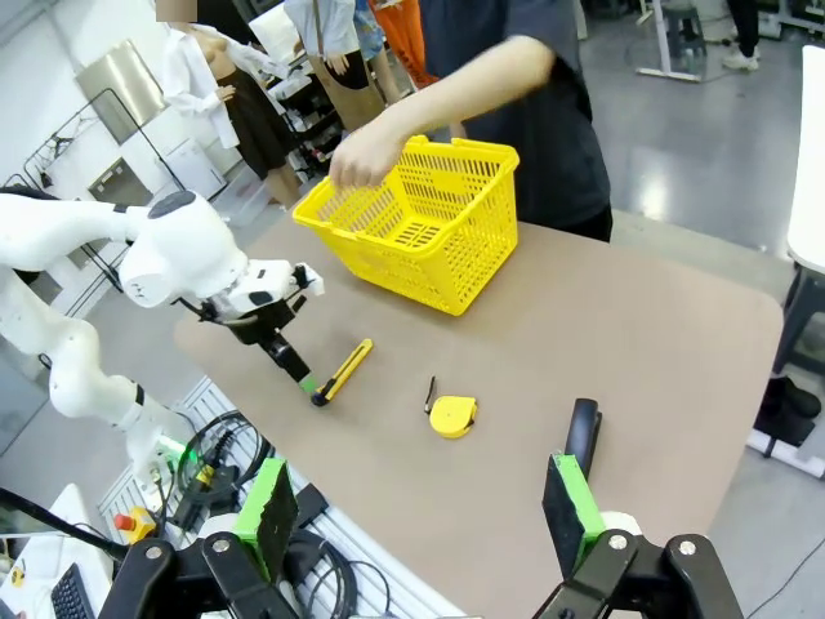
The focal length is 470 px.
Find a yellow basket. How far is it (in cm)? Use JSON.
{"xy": [419, 221], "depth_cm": 96.8}
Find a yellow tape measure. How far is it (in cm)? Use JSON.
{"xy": [453, 415], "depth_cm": 63.1}
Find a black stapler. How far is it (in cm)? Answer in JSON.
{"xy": [584, 435], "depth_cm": 51.2}
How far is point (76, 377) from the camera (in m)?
0.72
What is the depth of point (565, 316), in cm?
69.0
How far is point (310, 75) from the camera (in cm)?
283.6
